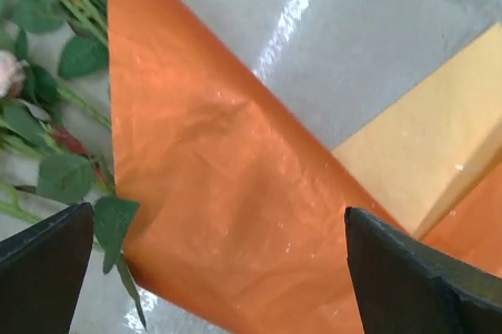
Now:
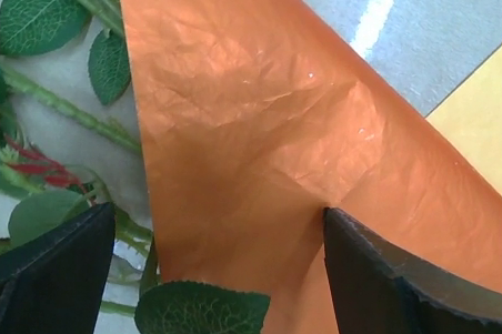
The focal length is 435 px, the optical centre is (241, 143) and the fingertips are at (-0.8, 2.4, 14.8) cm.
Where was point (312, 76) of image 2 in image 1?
[219, 94]
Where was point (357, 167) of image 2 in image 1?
[248, 155]
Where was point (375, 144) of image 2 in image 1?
[262, 142]
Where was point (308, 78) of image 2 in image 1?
[216, 95]
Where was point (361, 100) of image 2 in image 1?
[253, 113]
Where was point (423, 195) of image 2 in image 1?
[297, 182]
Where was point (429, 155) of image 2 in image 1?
[303, 155]
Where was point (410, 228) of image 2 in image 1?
[288, 205]
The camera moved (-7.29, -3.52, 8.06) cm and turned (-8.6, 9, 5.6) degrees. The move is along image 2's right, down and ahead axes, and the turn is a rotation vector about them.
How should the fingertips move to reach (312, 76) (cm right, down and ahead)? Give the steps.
In image 1: (219, 94)
Lens distortion: small
Without the rotation = (219, 94) rotated by (8.6, -9, -5.6) degrees = (139, 30)
Parallax in x = 139 − 312 = -173 px
Pixels from centre = 139 − 241 = -102 px
Depth = (focal length × move right − pixels from centre × move ahead) / parallax = (435 × (-7.29) − (-102) × 8.06) / (-173) = (-3171.15 − (-822.12)) / (-173) = -2349.03 / (-173) = 13.6 cm
Right of the camera = (x − centre x) × depth / focal length = (312 − 241) × 13.6 / 435 = 2.2 cm
Down from the camera = (y − centre y) × depth / focal length = (76 − 143) × 13.6 / 435 = -2.1 cm
From the fingertips = (right, down, depth) − fingertips = (2.2, -2.1, 13.6) − (-0.8, 2.4, 14.8) = (3.0, -4.5, -1.2) cm
Between the fingers? no
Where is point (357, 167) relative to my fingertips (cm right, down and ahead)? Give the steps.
In image 1: (248, 155)
Lens distortion: small
Without the rotation = (248, 155) rotated by (8.6, -9, -5.6) degrees = (177, 92)
Parallax in x = 177 − 357 = -180 px
Pixels from centre = 177 − 241 = -64 px
Depth = (focal length × move right − pixels from centre × move ahead) / parallax = (435 × (-7.29) − (-64) × 8.06) / (-180) = (-3171.15 − (-515.84)) / (-180) = -2655.31 / (-180) = 14.8 cm
Right of the camera = (x − centre x) × depth / focal length = (357 − 241) × 14.8 / 435 = 3.9 cm
Down from the camera = (y − centre y) × depth / focal length = (167 − 143) × 14.8 / 435 = 0.8 cm
From the fingertips = (right, down, depth) − fingertips = (3.9, 0.8, 14.8) − (-0.8, 2.4, 14.8) = (4.7, -1.6, 0.0) cm
Between the fingers? maybe
